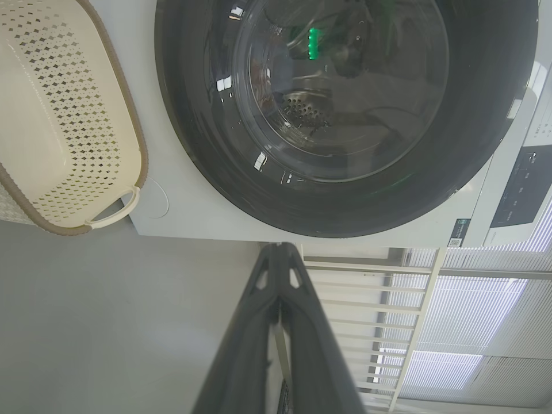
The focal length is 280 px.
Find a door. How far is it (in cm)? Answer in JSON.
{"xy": [218, 161], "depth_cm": 41.8}
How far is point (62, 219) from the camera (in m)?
0.363
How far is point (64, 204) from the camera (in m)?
0.404
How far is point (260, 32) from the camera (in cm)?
37.8
